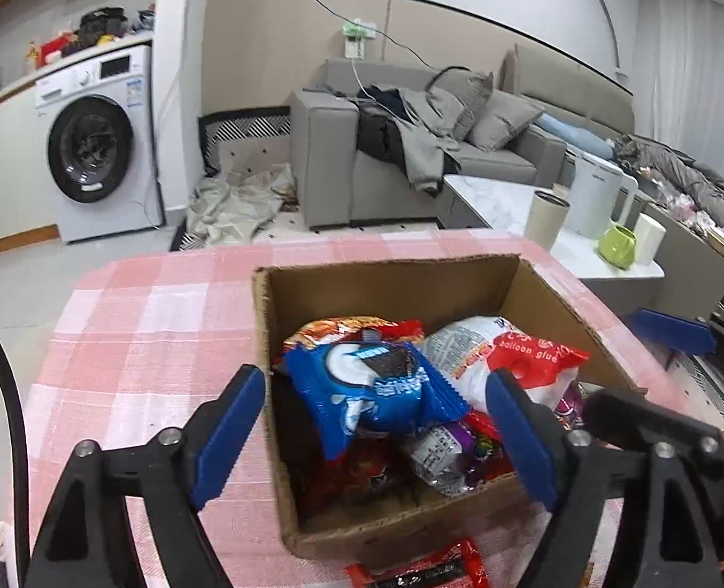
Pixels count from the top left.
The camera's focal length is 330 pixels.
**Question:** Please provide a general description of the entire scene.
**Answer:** A cardboard container filled with colourful packaged items rests on a pink and white checked cloth, with dark gripper jaws visible in the foreground. Behind it is a living area with a grey sofa, cushions, draped clothing and a low table holding drinkware. A white front-loading appliance stands on the left.

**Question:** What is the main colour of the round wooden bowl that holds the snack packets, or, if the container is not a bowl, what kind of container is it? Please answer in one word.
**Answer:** Box

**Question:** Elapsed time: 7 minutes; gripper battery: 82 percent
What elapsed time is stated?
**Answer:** The stated elapsed time is 7 minutes.

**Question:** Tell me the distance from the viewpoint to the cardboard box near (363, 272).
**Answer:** 24.6 centimeters.

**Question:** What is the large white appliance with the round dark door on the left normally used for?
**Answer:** Washing clothes

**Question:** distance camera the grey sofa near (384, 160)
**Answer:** 151.2 centimeters.

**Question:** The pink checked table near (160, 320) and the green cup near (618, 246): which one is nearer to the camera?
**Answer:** The pink checked table.

